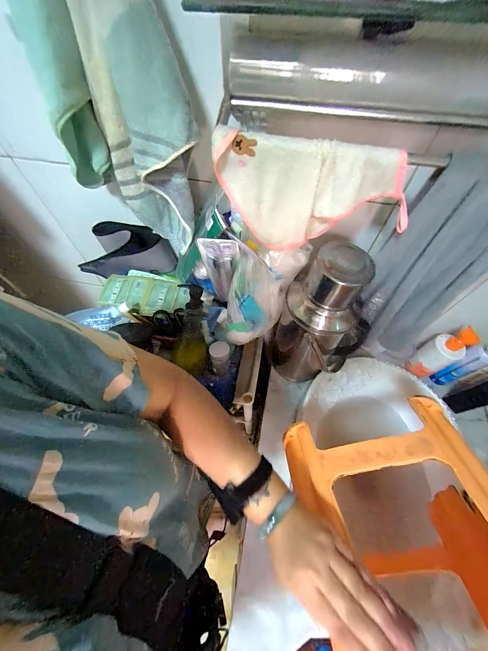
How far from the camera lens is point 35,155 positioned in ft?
1.607

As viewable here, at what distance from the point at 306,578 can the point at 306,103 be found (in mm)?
540

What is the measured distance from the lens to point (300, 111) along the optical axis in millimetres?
309

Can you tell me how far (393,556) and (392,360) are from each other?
0.423 meters

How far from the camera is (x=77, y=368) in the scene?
21.2 cm

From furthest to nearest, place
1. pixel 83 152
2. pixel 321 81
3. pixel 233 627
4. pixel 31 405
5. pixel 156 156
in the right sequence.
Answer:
pixel 233 627 > pixel 83 152 > pixel 156 156 > pixel 321 81 > pixel 31 405

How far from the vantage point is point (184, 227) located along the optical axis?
17.19 inches

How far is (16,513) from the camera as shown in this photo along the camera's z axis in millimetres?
162

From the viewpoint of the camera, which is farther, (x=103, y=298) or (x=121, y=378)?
(x=103, y=298)

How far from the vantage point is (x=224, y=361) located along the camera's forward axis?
0.583 m

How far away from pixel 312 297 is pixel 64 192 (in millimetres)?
599

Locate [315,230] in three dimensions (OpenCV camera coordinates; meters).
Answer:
(0.112, -0.150, 0.382)

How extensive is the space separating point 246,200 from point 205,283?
0.783 feet

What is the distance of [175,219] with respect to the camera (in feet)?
1.485

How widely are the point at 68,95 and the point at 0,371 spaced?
1.321 feet

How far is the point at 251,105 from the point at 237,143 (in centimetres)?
7.4

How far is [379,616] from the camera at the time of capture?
0.735ft

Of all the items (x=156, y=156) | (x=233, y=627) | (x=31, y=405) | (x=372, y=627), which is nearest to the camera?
(x=31, y=405)

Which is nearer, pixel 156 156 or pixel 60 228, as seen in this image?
pixel 156 156

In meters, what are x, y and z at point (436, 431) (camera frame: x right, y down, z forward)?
(0.284, 0.157, 0.357)

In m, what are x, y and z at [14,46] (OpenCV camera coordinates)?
(-0.329, -0.399, 0.348)

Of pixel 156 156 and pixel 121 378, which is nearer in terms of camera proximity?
pixel 121 378

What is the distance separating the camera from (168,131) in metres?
0.319
